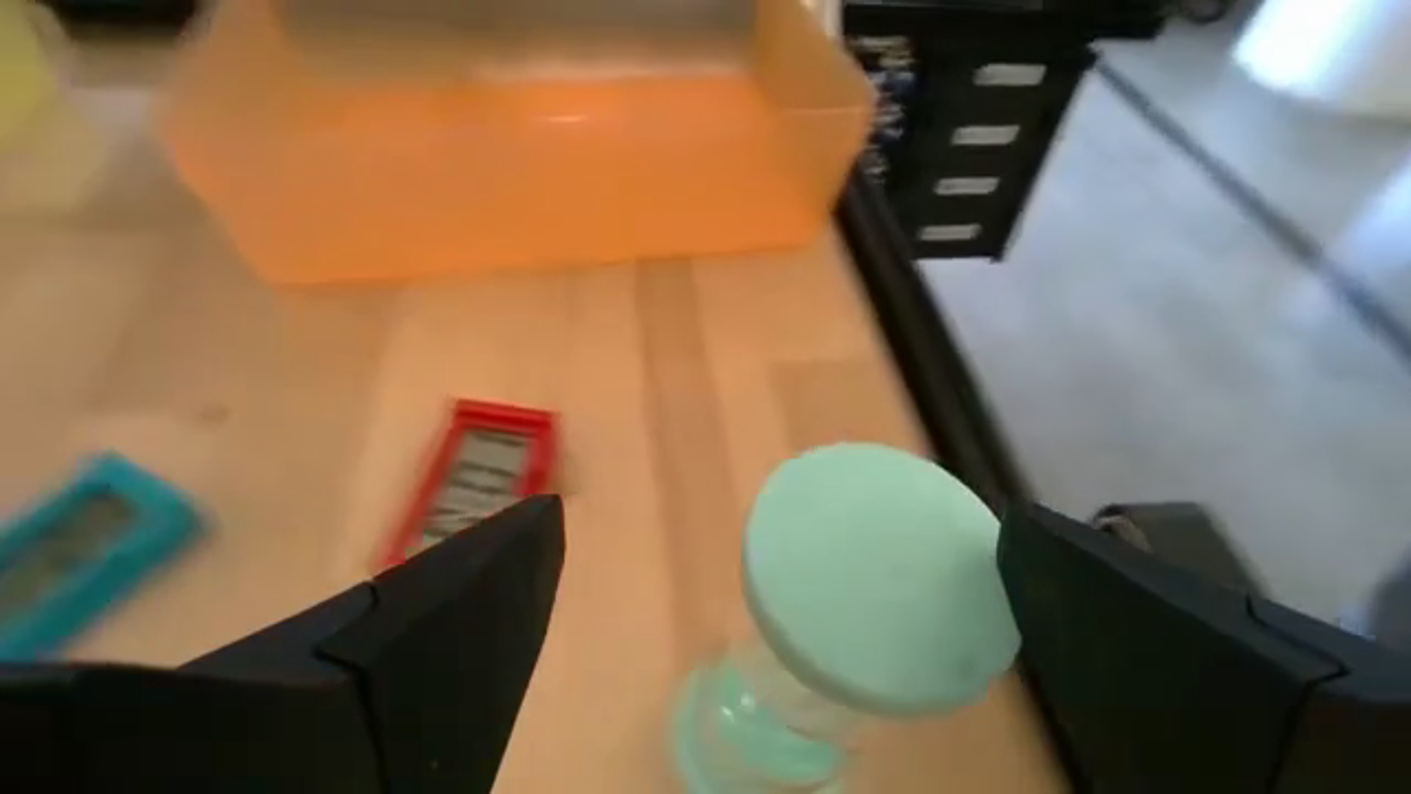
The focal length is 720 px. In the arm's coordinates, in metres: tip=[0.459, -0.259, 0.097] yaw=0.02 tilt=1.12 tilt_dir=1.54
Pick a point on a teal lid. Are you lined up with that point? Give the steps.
Teal lid: pixel (874, 592)
Where the gripper would land if it went straight down: (777, 530)
Gap right in the image ~ 0.014 m
Gap up in the image ~ -0.009 m
Image right, in the arm's axes = (cos(yaw), sin(yaw)) = (cos(0.02), sin(0.02)) = (1.000, 0.020)
Image up, in the arm's axes = (-sin(yaw), cos(yaw)) = (-0.020, 1.000)
Move = gap right * image right + gap up * image up = 0.014 * (1.000, 0.020) + (-0.009) * (-0.020, 1.000) = (0.014, -0.009) m
New position = tip + move = (0.459, -0.259) + (0.014, -0.009) = (0.473, -0.268) m
Length of the move = sqrt(0.014**2 + (-0.009)**2) = 0.017 m
Lined up (within 0.02 m)? 0.017 < 0.02, so yes
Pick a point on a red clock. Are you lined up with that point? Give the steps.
Red clock: pixel (492, 462)
Where the gripper would land if it went straight down: (777, 530)
Gap right in the image ~ -0.069 m
Gap up in the image ~ 0.076 m
Image right, in the arm's axes = (cos(yaw), sin(yaw)) = (cos(0.02), sin(0.02)) = (1.000, 0.020)
Image up, in the arm's axes = (-sin(yaw), cos(yaw)) = (-0.020, 1.000)
Move = gap right * image right + gap up * image up = -0.069 * (1.000, 0.020) + 0.076 * (-0.020, 1.000) = (-0.071, 0.075) m
New position = tip + move = (0.459, -0.259) + (-0.071, 0.075) = (0.388, -0.184) m
Length of the move = sqrt((-0.071)**2 + 0.075**2) = 0.103 m
Lined up (within 0.02 m)? 0.103 >= 0.02, so no
